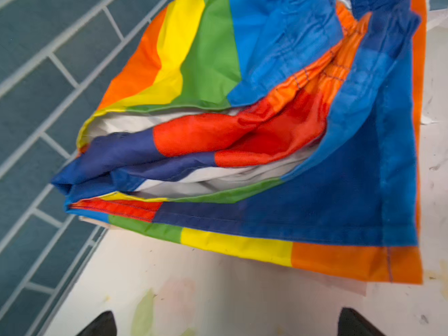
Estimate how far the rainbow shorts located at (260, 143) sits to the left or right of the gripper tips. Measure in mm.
20 millimeters right or so.
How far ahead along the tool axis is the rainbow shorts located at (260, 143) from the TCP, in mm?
Looks like 60 millimeters.
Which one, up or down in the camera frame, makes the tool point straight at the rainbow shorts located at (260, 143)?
Camera frame says up.
